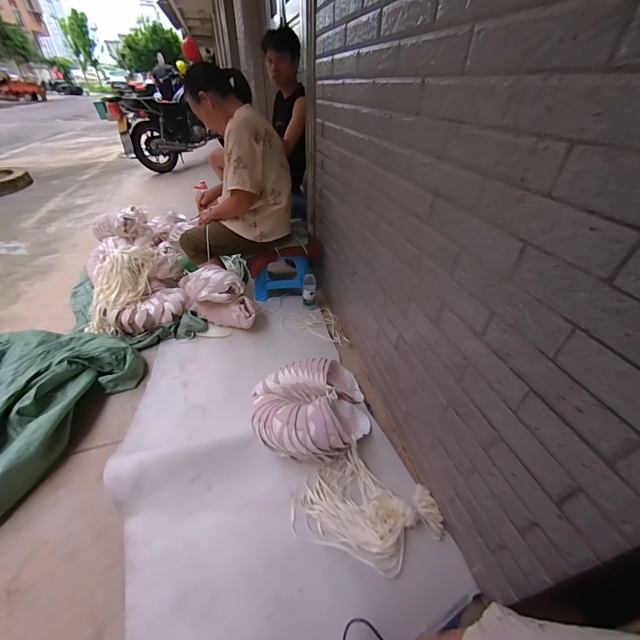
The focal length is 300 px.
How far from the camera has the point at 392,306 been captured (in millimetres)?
892

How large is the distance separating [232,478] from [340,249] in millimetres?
959

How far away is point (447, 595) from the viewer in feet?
2.29

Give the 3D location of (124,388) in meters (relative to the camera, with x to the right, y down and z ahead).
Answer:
(-0.772, 0.269, 1.174)

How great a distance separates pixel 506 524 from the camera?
57.3 cm

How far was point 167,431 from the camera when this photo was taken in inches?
39.02

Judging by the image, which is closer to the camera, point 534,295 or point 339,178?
point 534,295

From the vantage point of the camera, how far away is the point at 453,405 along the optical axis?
0.67m

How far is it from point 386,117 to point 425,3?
0.21 metres

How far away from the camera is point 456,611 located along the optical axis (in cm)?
69.0

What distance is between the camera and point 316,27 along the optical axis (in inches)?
46.19

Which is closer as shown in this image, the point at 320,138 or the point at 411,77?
the point at 411,77

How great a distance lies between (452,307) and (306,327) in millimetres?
861

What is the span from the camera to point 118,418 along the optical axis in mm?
1074

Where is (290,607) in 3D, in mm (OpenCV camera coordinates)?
(-69, 664, 686)

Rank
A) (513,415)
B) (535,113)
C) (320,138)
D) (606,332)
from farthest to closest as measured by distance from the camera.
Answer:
1. (320,138)
2. (513,415)
3. (535,113)
4. (606,332)

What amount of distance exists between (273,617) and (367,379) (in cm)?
74.7

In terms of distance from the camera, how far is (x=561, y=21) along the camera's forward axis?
0.35m

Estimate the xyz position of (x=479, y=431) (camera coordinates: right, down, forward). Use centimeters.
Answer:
(32.3, 22.5, 60.1)

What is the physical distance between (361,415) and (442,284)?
556mm

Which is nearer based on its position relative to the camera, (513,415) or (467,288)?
(513,415)

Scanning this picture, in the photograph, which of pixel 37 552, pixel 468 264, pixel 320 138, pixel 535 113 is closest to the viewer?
pixel 535 113

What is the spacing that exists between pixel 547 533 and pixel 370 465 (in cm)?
50.5
